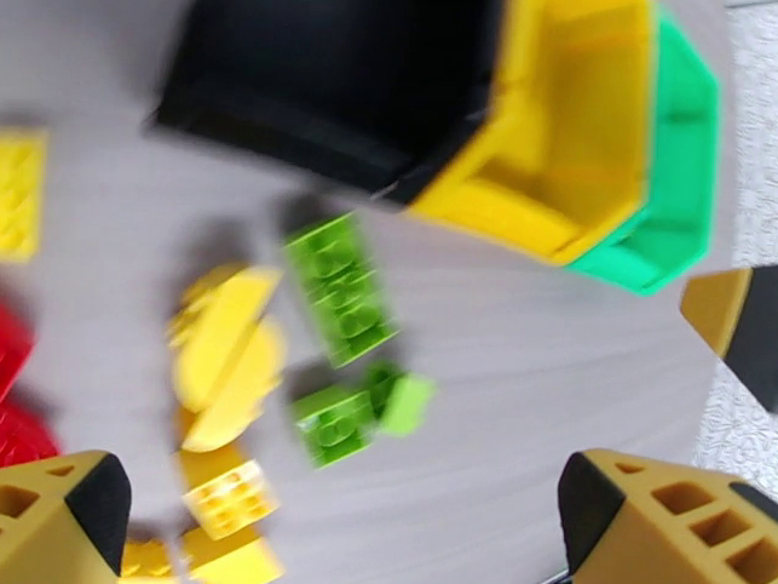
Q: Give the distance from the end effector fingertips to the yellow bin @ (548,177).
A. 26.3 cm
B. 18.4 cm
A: A. 26.3 cm
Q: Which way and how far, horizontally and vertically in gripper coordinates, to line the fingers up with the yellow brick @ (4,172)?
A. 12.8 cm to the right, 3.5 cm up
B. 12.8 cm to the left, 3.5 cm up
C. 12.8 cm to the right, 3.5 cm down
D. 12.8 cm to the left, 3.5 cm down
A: B. 12.8 cm to the left, 3.5 cm up
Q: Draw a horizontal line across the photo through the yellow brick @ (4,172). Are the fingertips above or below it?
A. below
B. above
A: A. below
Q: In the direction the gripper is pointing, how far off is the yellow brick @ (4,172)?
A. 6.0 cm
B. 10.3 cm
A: B. 10.3 cm
